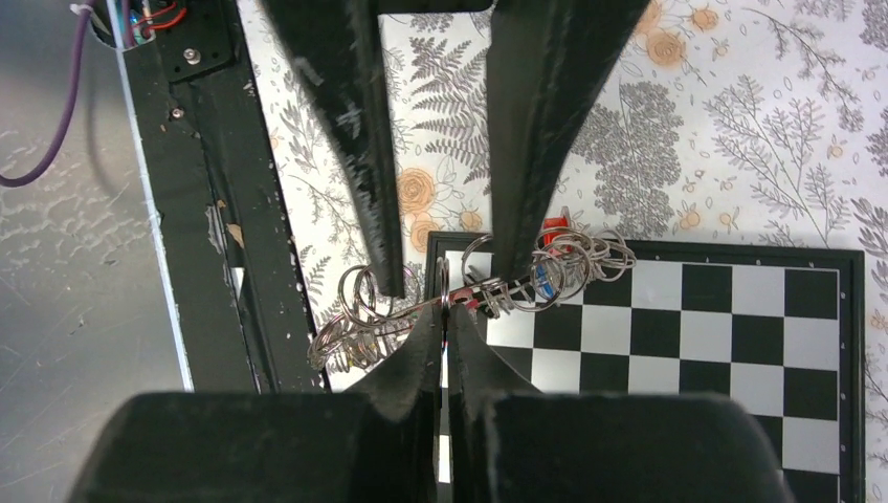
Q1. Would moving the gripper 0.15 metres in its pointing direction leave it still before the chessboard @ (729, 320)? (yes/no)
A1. No

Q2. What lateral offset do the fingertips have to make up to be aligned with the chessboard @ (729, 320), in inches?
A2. Estimate: 8.1 inches right.

